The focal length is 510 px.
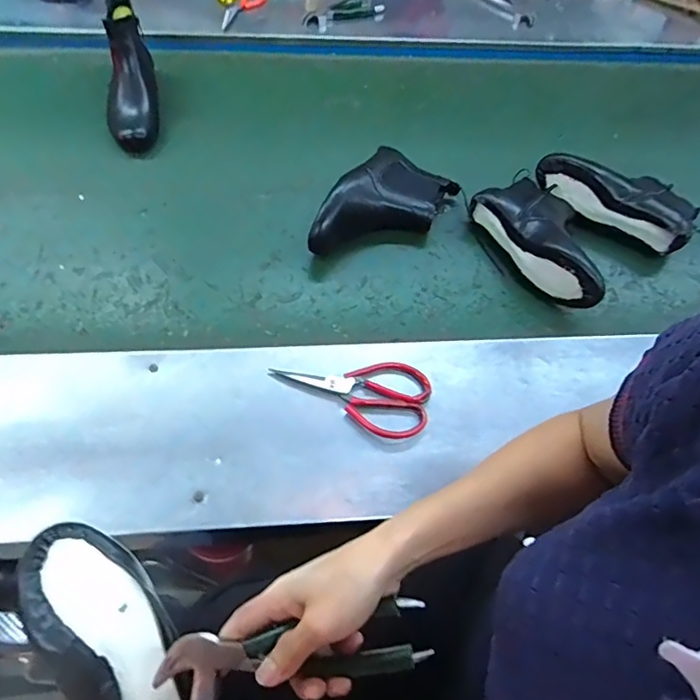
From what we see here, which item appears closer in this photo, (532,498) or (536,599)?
(536,599)

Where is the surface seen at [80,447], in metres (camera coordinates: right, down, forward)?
(-0.312, 0.112, 0.587)

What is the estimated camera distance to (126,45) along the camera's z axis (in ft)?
2.84

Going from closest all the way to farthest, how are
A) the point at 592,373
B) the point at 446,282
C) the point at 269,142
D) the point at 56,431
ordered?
the point at 56,431 → the point at 592,373 → the point at 446,282 → the point at 269,142

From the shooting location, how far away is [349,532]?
56.5 centimetres

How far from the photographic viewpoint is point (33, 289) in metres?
0.74

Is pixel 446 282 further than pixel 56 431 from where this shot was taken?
Yes

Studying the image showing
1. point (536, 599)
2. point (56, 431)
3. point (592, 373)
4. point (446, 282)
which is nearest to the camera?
point (536, 599)

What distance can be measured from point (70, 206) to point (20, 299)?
0.19 meters

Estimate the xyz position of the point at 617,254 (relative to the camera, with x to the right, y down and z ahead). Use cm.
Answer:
(43.5, -15.5, 82.2)

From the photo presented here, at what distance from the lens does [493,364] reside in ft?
2.18

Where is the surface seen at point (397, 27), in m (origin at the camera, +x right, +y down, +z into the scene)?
(0.109, -0.747, 1.173)

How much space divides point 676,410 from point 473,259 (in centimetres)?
62.3

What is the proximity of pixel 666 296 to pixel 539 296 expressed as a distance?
202 mm

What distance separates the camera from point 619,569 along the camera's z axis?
0.24m

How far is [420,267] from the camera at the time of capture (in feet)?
2.62

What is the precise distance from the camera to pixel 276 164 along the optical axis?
90.0 cm

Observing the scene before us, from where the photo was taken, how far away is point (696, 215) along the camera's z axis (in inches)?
33.79

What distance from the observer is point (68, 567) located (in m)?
0.42

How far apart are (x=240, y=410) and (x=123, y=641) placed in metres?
0.28

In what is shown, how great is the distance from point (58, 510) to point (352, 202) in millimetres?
563

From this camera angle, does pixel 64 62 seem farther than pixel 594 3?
No
